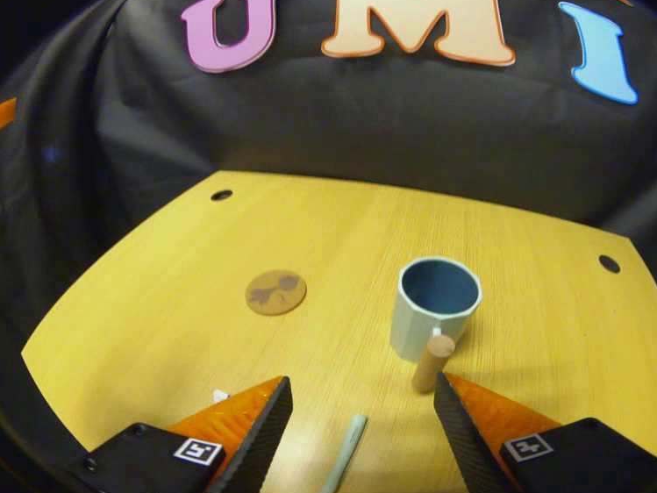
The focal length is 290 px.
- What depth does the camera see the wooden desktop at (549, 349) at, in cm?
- 25.6 centimeters
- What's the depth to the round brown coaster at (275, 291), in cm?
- 39.3 centimeters
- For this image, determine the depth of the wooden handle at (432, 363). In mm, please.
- 192 millimeters
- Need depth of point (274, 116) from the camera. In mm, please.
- 576 millimeters
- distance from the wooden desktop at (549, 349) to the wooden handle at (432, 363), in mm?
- 218 millimeters
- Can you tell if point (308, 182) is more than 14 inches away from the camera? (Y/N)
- Y
